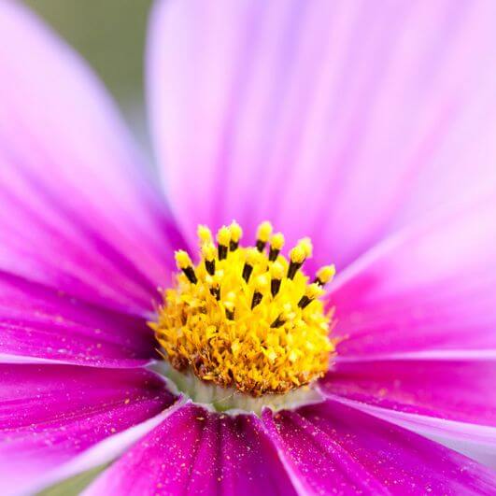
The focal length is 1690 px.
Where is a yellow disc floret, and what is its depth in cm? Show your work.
Location: (246, 313)
Endpoints: (175, 283), (333, 350)
Size in pixels = sqrt((333 - 175)^2 + (350 - 283)^2) = 172 px
Real size ≈ 1.3 cm
Distance = focal length * real size / size in pixels = 1690 * 1.3 / 172 = 12.8 cm
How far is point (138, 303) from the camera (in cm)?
13.2
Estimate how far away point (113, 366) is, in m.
0.12
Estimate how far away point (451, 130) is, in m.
0.15
